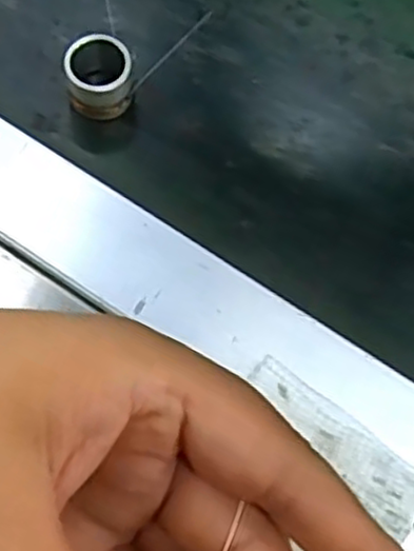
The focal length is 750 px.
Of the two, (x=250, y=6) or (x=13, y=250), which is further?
(x=250, y=6)

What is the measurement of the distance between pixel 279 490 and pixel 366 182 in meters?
0.154

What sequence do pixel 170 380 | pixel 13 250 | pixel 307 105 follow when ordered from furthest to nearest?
pixel 307 105 → pixel 13 250 → pixel 170 380

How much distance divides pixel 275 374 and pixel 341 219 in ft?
0.220

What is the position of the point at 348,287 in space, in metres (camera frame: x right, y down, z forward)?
(0.051, 0.004, 0.276)

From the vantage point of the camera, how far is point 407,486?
0.809 feet

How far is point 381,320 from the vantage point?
27.3cm

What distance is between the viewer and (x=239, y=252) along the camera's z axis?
0.918 ft

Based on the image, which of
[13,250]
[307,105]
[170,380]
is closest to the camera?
[170,380]

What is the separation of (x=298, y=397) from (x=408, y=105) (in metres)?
0.130

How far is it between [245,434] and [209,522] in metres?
0.025

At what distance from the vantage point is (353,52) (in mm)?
310

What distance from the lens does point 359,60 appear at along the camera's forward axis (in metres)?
0.309

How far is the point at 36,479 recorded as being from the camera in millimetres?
151

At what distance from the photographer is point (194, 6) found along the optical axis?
0.309 metres

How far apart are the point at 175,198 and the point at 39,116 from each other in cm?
6.4

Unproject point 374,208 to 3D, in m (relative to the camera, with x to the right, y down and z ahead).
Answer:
(0.063, -0.026, 0.287)

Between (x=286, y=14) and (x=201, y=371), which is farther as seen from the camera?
(x=286, y=14)

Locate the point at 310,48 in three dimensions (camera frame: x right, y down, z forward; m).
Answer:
(0.043, -0.094, 0.309)

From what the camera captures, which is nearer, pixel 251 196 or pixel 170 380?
pixel 170 380

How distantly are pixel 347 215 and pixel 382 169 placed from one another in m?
0.025

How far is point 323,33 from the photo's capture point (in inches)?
12.28

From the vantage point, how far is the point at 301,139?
29.5 centimetres
